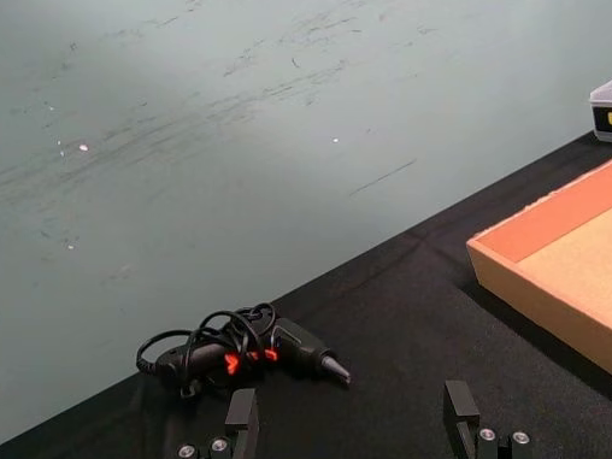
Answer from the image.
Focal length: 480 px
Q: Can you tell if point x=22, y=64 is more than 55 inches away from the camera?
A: No.
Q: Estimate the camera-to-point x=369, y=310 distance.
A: About 15.1 inches from the camera.
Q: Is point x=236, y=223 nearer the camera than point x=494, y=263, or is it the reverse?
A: That's point x=494, y=263.
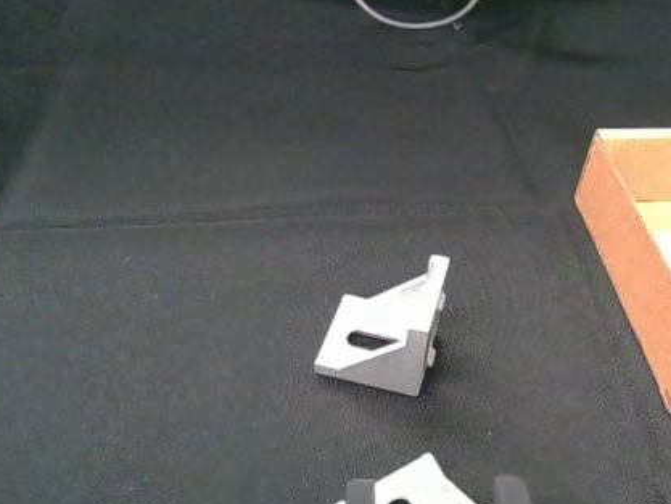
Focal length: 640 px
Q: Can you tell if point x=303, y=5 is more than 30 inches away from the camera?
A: No.
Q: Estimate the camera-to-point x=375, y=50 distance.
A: About 15.8 inches from the camera.
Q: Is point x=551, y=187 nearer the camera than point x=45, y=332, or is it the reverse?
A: That's point x=45, y=332.
